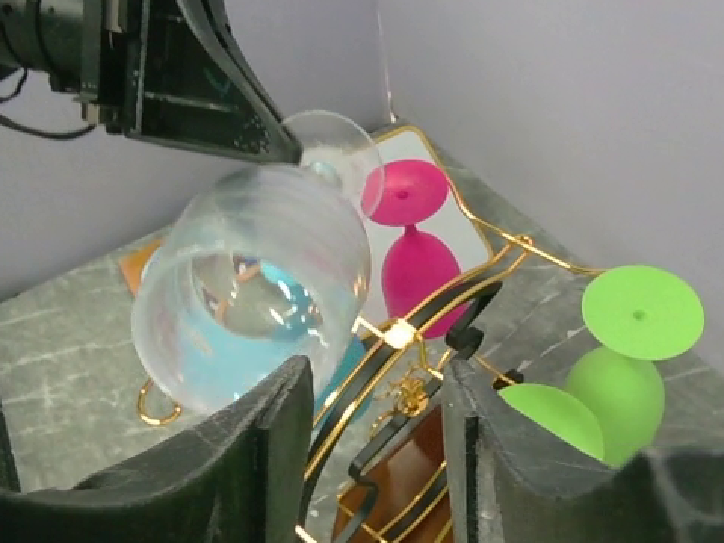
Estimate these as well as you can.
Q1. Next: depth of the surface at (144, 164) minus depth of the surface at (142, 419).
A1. 19.0 centimeters.

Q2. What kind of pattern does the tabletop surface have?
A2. Grey, marble-like veining

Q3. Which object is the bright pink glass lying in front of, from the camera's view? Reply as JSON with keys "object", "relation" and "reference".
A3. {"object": "pink glass", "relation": "in front of", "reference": "white board with a gold-coloured edge"}

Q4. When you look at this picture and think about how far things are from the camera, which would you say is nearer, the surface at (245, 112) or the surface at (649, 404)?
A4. The surface at (245, 112).

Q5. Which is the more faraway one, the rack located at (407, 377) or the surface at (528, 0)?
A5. The surface at (528, 0).

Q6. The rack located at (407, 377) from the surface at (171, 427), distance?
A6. 38.7 centimeters.

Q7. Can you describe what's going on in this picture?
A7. A robot arm holds a clear wine glass near a gold and black metal rack, with pink and green glasses hanging upside down around it above a grey surface in a corner.

